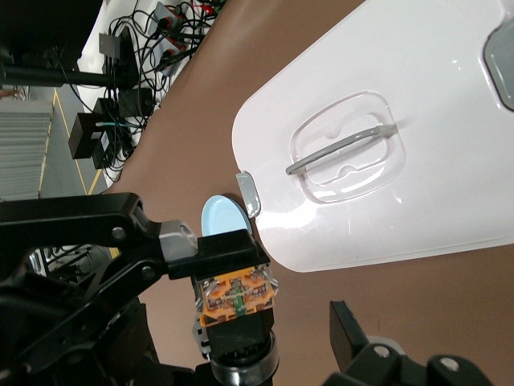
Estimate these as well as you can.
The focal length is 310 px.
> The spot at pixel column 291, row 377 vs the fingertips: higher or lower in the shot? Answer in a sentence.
In the shot, the spot at pixel column 291, row 377 appears lower than the fingertips.
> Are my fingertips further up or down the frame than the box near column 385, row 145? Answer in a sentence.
In the frame, the fingertips appear further down.
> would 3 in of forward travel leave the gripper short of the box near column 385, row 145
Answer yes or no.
Yes
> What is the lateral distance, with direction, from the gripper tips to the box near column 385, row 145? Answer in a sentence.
To line the gripper up with the box near column 385, row 145, it needs to move 13.2 cm to the right.
